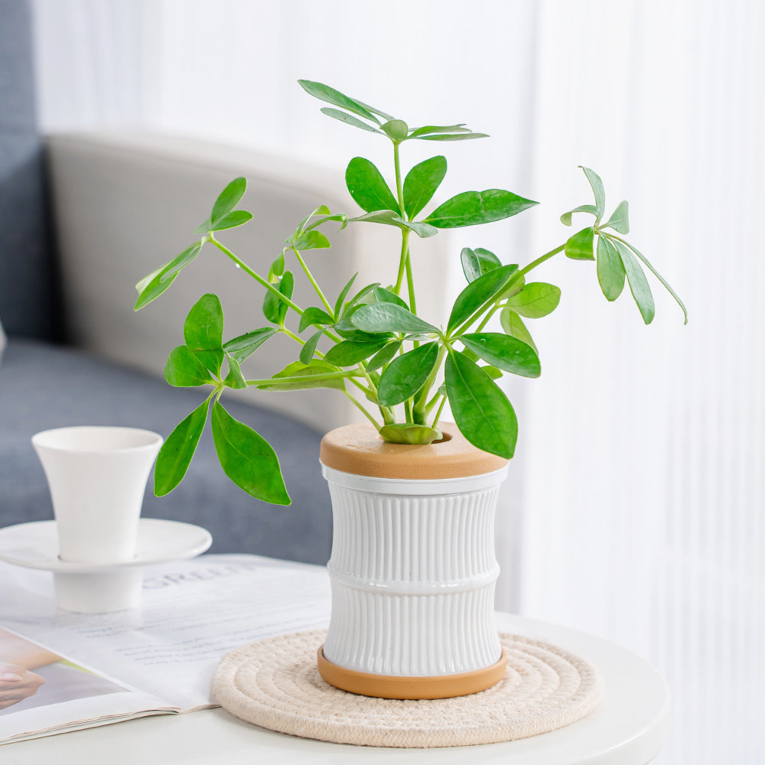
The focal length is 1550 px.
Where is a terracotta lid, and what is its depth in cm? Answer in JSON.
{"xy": [404, 456], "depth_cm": 79.6}
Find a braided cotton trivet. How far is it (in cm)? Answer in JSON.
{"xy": [393, 722], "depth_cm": 78.0}
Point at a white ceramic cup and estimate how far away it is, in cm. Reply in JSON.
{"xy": [96, 489], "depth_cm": 96.9}
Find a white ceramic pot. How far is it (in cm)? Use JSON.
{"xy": [413, 583], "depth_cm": 80.1}
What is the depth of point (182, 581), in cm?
108.5
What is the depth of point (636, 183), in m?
1.560
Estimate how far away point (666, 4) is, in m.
1.502
